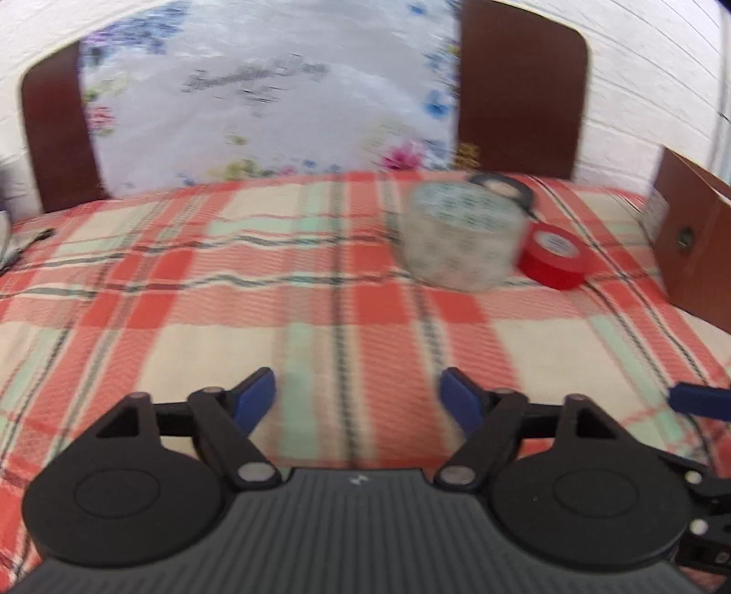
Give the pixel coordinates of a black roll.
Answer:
[502,186]

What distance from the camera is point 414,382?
158mm

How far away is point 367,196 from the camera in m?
0.32

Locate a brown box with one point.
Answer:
[694,256]

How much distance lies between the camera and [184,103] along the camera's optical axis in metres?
0.33

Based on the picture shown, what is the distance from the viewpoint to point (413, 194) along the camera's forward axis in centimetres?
22.9

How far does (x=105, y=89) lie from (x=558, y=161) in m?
0.63

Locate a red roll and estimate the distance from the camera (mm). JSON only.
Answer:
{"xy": [558, 258], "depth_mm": 224}

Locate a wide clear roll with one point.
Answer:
(461, 238)

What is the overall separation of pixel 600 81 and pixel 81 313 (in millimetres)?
684

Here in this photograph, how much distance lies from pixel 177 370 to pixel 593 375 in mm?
230

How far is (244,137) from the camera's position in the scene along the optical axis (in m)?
0.36

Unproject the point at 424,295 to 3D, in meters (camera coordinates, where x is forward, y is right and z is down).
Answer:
(0.207, 0.042, 0.001)

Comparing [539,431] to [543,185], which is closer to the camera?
[539,431]

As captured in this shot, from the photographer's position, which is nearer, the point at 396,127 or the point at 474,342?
the point at 474,342

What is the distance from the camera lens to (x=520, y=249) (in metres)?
0.23

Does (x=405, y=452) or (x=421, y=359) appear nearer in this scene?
(x=405, y=452)

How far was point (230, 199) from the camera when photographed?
32.1cm

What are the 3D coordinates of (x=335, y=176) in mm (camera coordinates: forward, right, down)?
(362, -22, -131)

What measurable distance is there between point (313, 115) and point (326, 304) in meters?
0.27

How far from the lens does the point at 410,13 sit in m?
0.28
